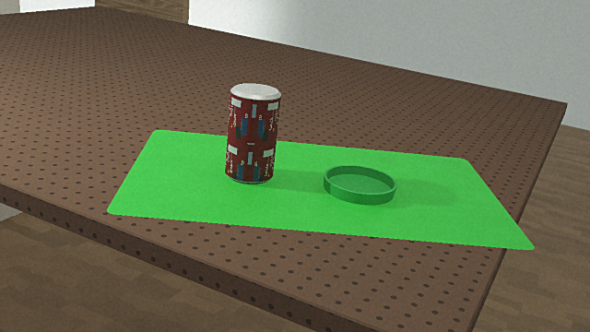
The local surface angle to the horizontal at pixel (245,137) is 90°.
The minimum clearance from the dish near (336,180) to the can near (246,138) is 68 mm.
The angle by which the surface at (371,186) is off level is 0°.
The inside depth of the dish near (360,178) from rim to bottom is 12 mm.
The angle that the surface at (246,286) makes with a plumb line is 0°.
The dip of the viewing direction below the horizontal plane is 22°.
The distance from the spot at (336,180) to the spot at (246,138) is 147 mm.
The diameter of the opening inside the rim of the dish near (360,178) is 93 mm.
